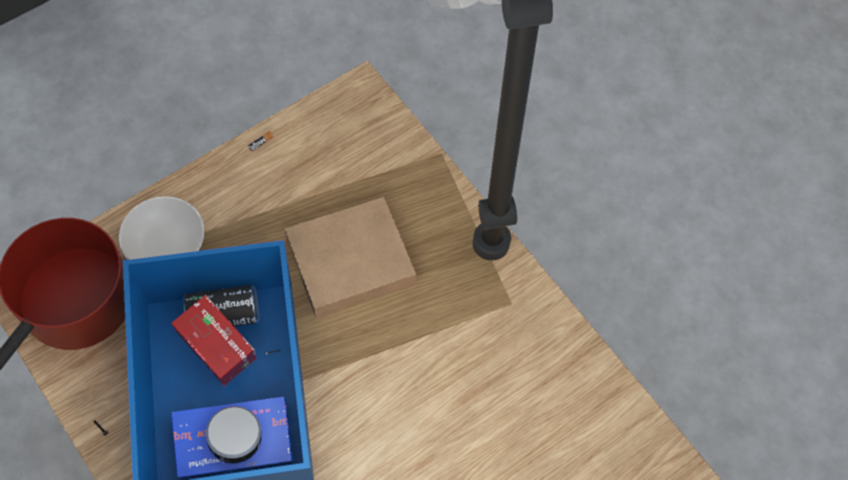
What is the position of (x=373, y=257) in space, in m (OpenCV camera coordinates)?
(-0.089, 0.031, 1.931)

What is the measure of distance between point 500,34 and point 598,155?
44.3 cm

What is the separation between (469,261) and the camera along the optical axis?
1.985 metres

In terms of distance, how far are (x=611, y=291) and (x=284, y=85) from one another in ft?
3.274

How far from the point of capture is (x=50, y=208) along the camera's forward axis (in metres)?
2.700

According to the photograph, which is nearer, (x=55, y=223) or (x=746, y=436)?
(x=55, y=223)

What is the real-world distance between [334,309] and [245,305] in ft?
0.529

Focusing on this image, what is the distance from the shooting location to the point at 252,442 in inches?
67.07

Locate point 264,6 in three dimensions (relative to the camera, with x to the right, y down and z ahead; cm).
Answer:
(-43.3, -63.3, 298.7)

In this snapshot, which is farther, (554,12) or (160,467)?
(554,12)

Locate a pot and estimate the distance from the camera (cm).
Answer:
(62, 285), 193.4 cm

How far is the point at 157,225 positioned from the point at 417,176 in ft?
1.585

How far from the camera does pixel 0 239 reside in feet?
8.724

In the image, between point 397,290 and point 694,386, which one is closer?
point 397,290

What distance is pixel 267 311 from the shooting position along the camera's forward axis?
1926 mm

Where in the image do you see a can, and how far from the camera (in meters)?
[233, 434], 1.707 meters

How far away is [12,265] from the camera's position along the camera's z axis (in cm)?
186.7

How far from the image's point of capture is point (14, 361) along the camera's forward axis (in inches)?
99.51

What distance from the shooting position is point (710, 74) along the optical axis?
115.85 inches
